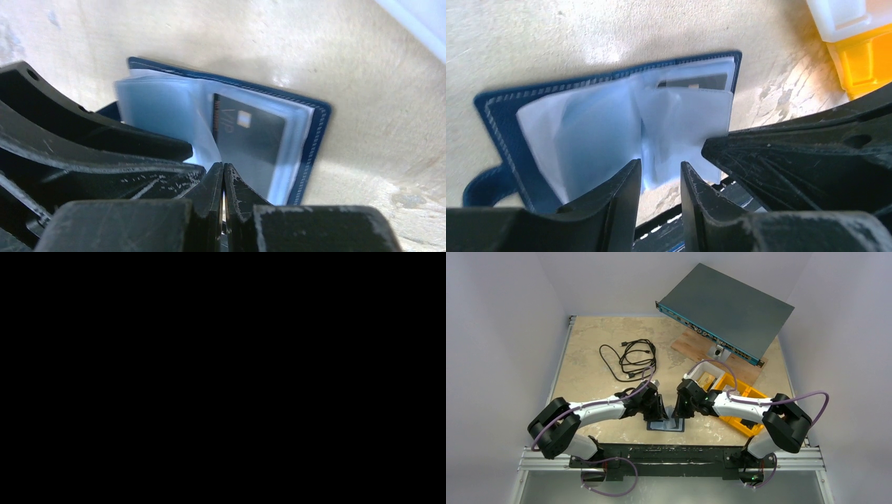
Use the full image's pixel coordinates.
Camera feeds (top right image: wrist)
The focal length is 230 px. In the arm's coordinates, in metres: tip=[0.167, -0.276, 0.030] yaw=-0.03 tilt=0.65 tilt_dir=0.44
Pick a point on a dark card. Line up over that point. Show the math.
Dark card: at (693, 81)
Going straight down, the gripper lands at: (653, 156)
Error right in the image ≈ 0.038 m
Error up in the image ≈ 0.044 m
Image right, in the arm's axes = (cos(yaw), sin(yaw)) = (cos(-0.03), sin(-0.03)) = (1.000, -0.030)
Image up, in the arm's axes = (-sin(yaw), cos(yaw)) = (0.030, 1.000)
Move = error right × image right + error up × image up = 0.038 × (1.000, -0.030) + 0.044 × (0.030, 1.000) = (0.039, 0.043) m
Target = tip + move = (0.167, -0.276) + (0.039, 0.043) = (0.206, -0.233) m
Length of the move = √(0.039² + 0.043²) = 0.058 m
Lined up to begin with (within 0.02 m)? 0.058 ≥ 0.02, so no
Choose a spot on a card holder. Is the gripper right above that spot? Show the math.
Card holder: at (603, 123)
Going straight down, the gripper lands at: (653, 156)
Error right in the image ≈ -0.027 m
Error up in the image ≈ 0.033 m
Image right, in the arm's axes = (cos(yaw), sin(yaw)) = (cos(-0.03), sin(-0.03)) = (1.000, -0.030)
Image up, in the arm's axes = (-sin(yaw), cos(yaw)) = (0.030, 1.000)
Move = error right × image right + error up × image up = -0.027 × (1.000, -0.030) + 0.033 × (0.030, 1.000) = (-0.026, 0.034) m
Target = tip + move = (0.167, -0.276) + (-0.026, 0.034) = (0.141, -0.242) m
Length of the move = √((-0.026)² + 0.034²) = 0.043 m
Lined up (within 0.02 m)? 0.043 ≥ 0.02, so no
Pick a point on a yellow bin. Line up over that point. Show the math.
Yellow bin: at (861, 64)
Going straight down, the gripper lands at: (653, 156)
Error right in the image ≈ 0.214 m
Error up in the image ≈ 0.039 m
Image right, in the arm's axes = (cos(yaw), sin(yaw)) = (cos(-0.03), sin(-0.03)) = (1.000, -0.030)
Image up, in the arm's axes = (-sin(yaw), cos(yaw)) = (0.030, 1.000)
Move = error right × image right + error up × image up = 0.214 × (1.000, -0.030) + 0.039 × (0.030, 1.000) = (0.215, 0.033) m
Target = tip + move = (0.167, -0.276) + (0.215, 0.033) = (0.382, -0.243) m
Length of the move = √(0.215² + 0.033²) = 0.218 m
Lined up to begin with (within 0.02 m)? 0.218 ≥ 0.02, so no
